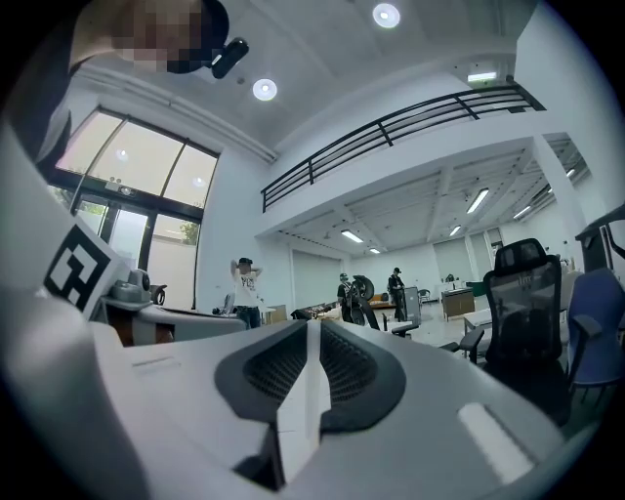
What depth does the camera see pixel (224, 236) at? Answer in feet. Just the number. 8.9
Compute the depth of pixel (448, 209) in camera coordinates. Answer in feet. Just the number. 9.2
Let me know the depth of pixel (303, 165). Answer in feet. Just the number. 9.5
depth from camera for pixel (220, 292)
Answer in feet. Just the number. 7.9
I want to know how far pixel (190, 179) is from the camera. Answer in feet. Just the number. 8.4
